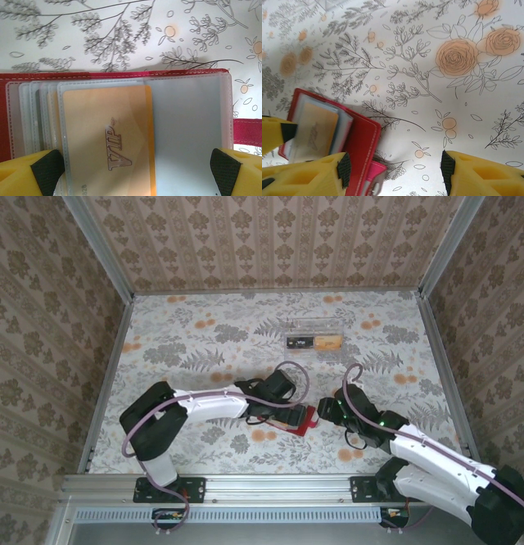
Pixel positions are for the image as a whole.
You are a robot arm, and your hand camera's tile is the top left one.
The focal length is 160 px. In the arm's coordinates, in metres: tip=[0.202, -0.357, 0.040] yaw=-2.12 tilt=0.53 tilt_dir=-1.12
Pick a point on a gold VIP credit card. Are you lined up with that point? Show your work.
Gold VIP credit card: at (108, 138)
Going straight down, the gripper lands at: (131, 151)
Offset right in the picture: about -0.014 m
Offset up in the picture: about 0.010 m
Picture right, in the arm's axes = (cos(yaw), sin(yaw)) = (cos(-2.12), sin(-2.12)) = (-0.522, -0.853)
Picture up, in the arm's axes = (-sin(yaw), cos(yaw)) = (0.853, -0.522)
Move = offset right * picture right + offset up * picture up = -0.014 * (-0.522, -0.853) + 0.010 * (0.853, -0.522) = (0.016, 0.007) m
Target = tip + move = (0.202, -0.357) + (0.016, 0.007) = (0.218, -0.350) m
Length of the move = sqrt(0.016^2 + 0.007^2) = 0.017 m
Lined up (within 0.02 m)? 0.017 < 0.02, so yes
